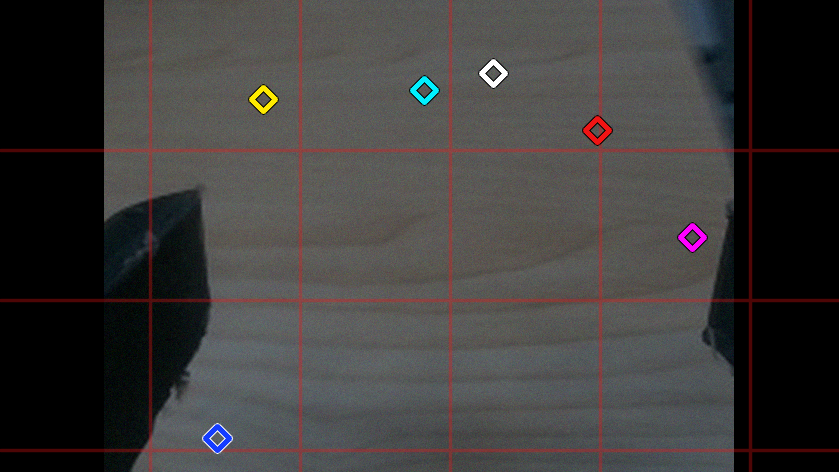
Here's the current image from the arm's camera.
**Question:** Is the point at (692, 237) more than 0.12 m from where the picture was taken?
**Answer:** yes

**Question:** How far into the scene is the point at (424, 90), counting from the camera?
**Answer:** 0.232 m

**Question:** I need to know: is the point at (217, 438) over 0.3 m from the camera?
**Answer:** no

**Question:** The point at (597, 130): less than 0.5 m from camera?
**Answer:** yes

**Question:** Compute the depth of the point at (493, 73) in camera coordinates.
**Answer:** 0.237 m

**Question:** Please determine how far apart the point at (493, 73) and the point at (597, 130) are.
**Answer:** 0.050 m

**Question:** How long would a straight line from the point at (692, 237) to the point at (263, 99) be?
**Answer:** 0.157 m

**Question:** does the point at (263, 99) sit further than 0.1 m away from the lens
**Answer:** yes

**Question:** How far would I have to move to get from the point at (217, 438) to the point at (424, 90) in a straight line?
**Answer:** 0.144 m

